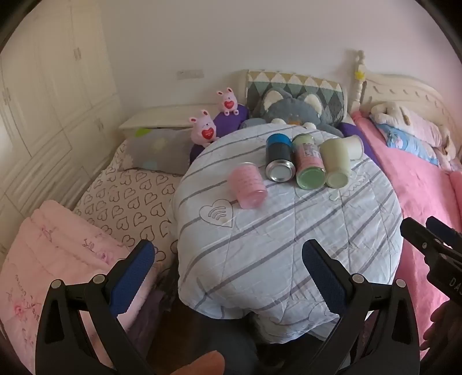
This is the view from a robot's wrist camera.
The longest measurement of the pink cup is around 8.7cm.
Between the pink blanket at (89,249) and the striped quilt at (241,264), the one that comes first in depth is the striped quilt.
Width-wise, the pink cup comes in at 5.8cm.
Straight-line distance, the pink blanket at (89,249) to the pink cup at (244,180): 66.9cm.
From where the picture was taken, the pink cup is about 31.6cm away.
